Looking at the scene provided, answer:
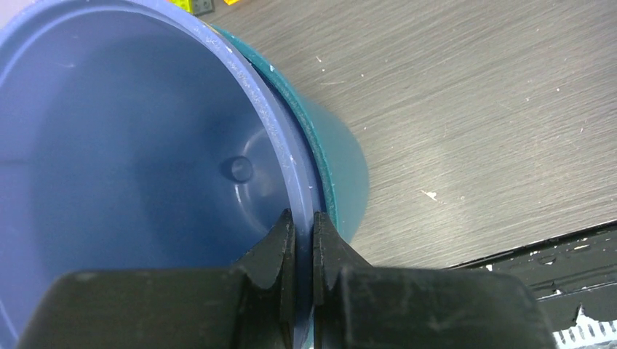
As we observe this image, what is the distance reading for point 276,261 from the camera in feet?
0.27

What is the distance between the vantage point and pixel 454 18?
0.41m

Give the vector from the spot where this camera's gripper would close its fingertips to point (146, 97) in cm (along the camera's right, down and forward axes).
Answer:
(-11.8, -7.6, 8.3)

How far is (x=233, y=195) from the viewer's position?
0.30m

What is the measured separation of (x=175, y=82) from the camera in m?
0.23

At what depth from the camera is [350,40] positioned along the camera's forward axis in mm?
437

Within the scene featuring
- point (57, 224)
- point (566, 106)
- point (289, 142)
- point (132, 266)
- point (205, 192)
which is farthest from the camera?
point (566, 106)

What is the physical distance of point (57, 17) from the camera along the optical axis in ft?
0.53

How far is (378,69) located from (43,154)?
1.237 feet

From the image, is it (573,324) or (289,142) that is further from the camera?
(573,324)

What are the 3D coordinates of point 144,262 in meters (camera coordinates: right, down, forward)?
(-0.134, 0.070, 0.256)

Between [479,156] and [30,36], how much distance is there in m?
0.45

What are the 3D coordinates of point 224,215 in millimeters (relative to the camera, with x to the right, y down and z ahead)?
(-78, 37, 295)

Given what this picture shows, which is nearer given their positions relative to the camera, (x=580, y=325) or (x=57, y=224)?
(x=57, y=224)

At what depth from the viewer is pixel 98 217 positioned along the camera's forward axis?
0.811 ft

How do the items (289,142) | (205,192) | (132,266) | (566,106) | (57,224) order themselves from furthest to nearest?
(566,106), (205,192), (132,266), (57,224), (289,142)

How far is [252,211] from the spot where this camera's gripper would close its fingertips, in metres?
0.16

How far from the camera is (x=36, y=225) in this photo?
22.3cm

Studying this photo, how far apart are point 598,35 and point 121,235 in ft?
1.82

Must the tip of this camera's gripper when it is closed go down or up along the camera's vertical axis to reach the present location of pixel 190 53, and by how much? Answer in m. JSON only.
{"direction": "up", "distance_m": 0.095}

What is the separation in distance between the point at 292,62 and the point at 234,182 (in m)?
0.24

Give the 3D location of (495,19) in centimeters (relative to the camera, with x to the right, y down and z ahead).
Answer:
(23.7, -19.9, 39.5)

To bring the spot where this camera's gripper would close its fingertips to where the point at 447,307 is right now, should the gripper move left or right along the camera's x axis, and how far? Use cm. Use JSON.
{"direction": "right", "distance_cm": 1.7}

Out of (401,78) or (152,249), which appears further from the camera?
(401,78)

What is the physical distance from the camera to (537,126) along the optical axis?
15.35 inches

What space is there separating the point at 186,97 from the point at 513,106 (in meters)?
0.39

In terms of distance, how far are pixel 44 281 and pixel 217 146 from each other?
15.9 cm
